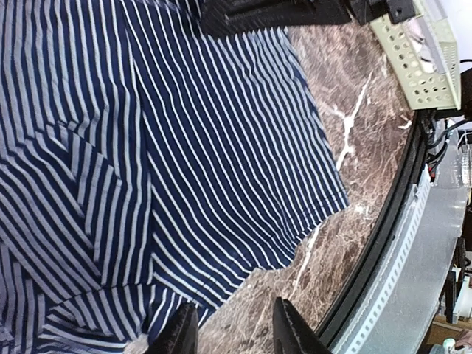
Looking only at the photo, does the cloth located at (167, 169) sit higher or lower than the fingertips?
higher
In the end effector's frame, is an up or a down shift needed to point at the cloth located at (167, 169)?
up
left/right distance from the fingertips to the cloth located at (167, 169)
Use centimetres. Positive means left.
3.8
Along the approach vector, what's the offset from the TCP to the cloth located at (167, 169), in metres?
0.067
